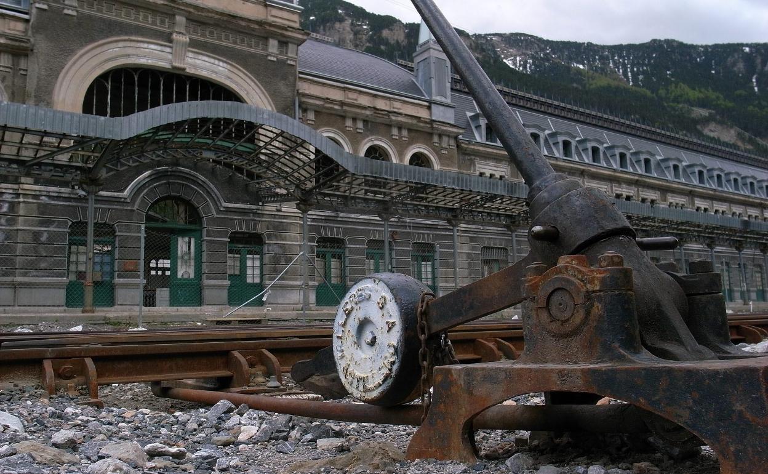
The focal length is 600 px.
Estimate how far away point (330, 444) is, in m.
3.736
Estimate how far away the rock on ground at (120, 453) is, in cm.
311.1
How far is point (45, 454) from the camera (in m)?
3.041
